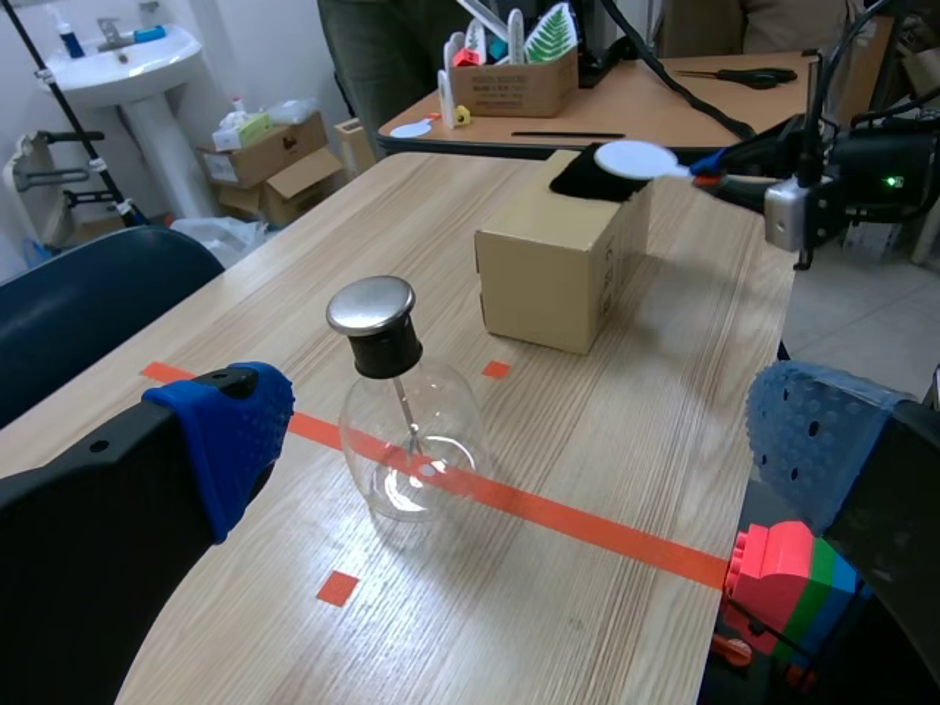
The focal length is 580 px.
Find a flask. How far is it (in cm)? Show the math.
Pixel: (413, 436)
Edges: (341, 417), (461, 377)
Apparent size = √((461 − 341)² + (417 − 377)²) = 126 px
Actual size ≈ 7.9 cm
Distance = focal length × actual size ÷ apparent size = 580 × 7.9 ÷ 126 = 36.4 cm
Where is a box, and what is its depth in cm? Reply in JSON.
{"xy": [560, 256], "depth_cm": 44.0}
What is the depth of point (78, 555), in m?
0.065
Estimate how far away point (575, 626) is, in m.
0.321
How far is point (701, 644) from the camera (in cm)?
30.5
